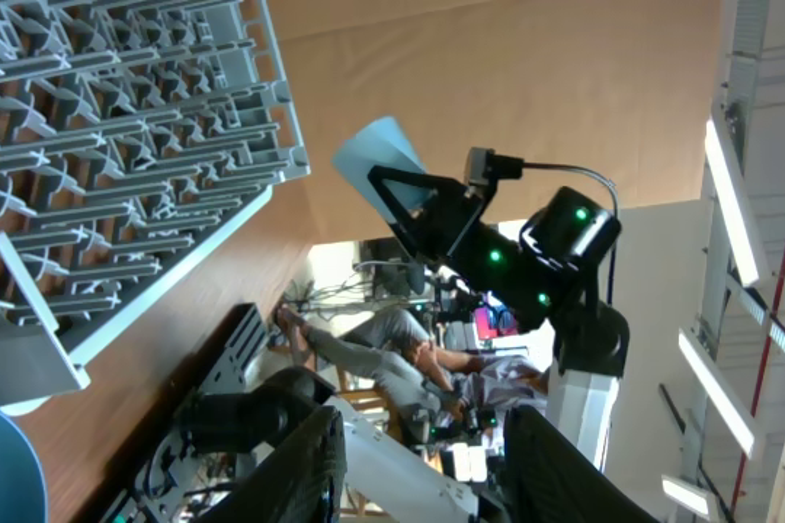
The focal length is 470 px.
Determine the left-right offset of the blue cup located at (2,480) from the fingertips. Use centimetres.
Left by 28.0 centimetres

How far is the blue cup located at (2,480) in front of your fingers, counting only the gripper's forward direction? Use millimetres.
143 millimetres

